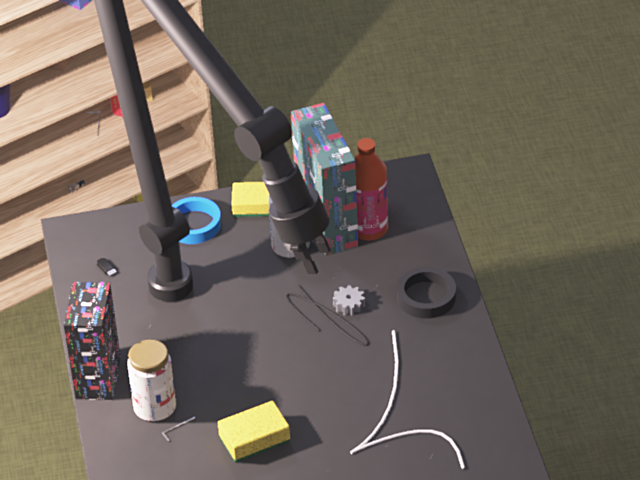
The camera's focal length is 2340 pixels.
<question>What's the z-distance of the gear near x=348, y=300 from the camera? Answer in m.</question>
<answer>3.98m</answer>
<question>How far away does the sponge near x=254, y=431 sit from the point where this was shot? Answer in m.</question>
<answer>3.75m</answer>
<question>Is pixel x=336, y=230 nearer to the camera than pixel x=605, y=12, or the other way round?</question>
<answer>pixel x=336, y=230</answer>
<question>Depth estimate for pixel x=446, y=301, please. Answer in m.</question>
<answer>3.96m</answer>
